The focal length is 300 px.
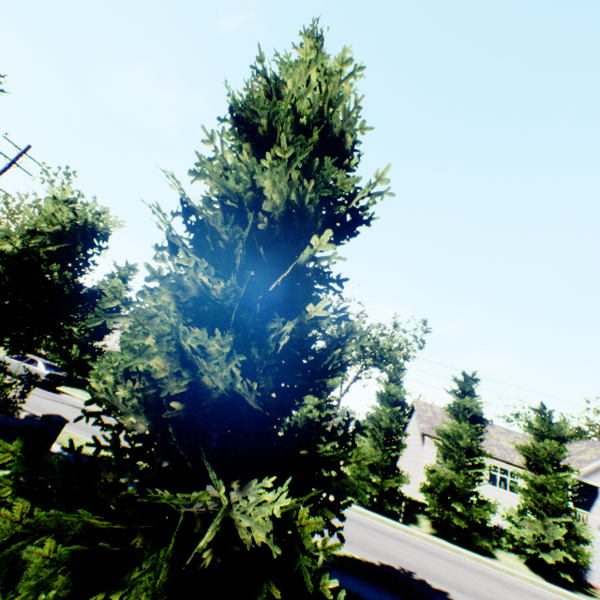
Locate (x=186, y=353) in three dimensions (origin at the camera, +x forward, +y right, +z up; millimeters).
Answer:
(3762, -1428, -676)

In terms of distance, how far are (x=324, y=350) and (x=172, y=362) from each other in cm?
215

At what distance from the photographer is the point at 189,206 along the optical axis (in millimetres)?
5410

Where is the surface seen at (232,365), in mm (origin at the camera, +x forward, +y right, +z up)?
(3465, -774, -753)

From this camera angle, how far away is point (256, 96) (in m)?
5.05

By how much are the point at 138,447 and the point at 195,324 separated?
2327 millimetres

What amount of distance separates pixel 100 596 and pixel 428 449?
112 ft

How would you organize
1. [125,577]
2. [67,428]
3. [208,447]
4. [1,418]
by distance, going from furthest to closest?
[67,428], [1,418], [208,447], [125,577]

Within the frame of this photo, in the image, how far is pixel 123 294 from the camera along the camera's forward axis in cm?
470

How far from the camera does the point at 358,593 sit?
6328mm

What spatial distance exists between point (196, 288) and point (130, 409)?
6.29 feet

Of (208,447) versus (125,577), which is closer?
(125,577)

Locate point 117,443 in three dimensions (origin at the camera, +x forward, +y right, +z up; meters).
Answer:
(5.00, -3.04, -2.40)

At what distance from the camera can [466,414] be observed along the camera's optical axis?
22.4 metres

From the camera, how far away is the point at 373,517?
57.8 ft

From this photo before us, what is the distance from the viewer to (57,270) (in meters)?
6.62

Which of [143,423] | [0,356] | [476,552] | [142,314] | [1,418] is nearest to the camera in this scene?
[143,423]

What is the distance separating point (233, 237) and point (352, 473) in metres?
21.8

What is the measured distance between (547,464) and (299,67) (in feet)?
91.6

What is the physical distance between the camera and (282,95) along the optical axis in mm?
6234

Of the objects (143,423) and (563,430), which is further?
(563,430)

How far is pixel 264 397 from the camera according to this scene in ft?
14.6

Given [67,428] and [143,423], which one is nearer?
[143,423]
